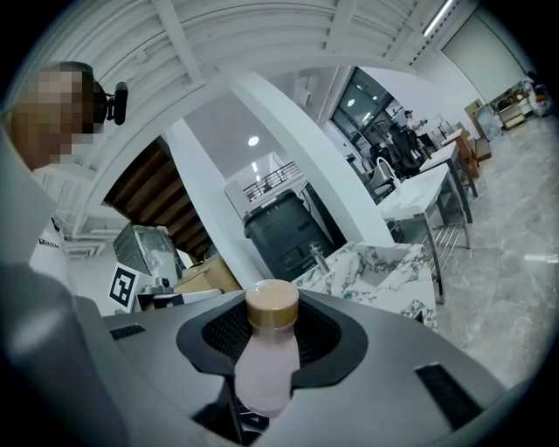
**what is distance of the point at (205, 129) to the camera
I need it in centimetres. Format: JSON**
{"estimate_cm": 350}

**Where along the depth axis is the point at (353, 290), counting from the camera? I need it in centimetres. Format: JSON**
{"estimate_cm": 58}

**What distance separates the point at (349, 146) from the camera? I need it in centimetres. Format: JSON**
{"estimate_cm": 549}

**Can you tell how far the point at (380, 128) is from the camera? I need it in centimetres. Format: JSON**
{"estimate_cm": 390}

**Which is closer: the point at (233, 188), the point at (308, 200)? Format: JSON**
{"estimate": "point at (308, 200)"}

